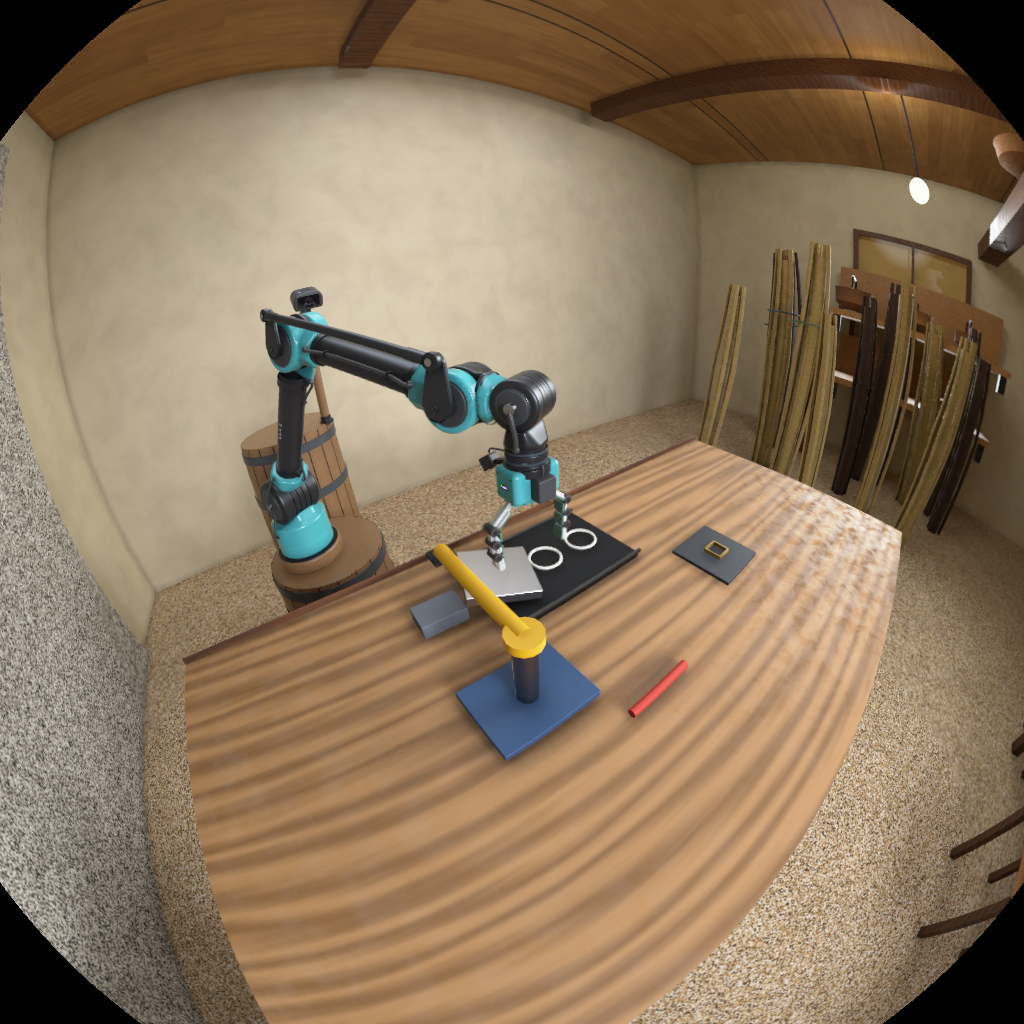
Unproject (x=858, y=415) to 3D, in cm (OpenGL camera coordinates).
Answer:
(277.7, 77.3, -208.8)

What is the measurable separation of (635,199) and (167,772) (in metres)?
5.615

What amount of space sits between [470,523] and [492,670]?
75.19 inches

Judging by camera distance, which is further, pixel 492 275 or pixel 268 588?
pixel 492 275

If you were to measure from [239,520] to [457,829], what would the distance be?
8.549ft

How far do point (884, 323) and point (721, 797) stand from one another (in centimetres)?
401.2

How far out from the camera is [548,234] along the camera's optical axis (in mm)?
2624

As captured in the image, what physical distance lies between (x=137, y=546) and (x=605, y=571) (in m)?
2.941

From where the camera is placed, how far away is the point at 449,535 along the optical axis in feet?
7.718

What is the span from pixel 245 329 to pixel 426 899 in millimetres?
2631

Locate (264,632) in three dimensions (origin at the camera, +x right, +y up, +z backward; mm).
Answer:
(-502, -244, -633)

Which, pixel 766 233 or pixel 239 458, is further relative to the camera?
pixel 766 233

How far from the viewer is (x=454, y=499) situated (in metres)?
2.737

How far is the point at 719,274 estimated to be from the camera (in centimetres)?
370.2

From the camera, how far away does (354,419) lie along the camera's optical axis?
8.002ft

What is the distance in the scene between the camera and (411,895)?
0.882ft

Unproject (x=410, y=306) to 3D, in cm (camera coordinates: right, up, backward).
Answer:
(-70.4, 142.5, -231.6)

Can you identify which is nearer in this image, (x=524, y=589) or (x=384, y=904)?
(x=384, y=904)

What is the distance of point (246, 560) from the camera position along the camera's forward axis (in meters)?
2.209

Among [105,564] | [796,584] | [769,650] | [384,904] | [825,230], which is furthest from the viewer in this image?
[825,230]

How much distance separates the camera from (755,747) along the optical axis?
0.391 m

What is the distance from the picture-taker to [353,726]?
477 millimetres

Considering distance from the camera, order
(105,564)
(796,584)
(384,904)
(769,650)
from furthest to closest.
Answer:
(105,564) → (796,584) → (769,650) → (384,904)
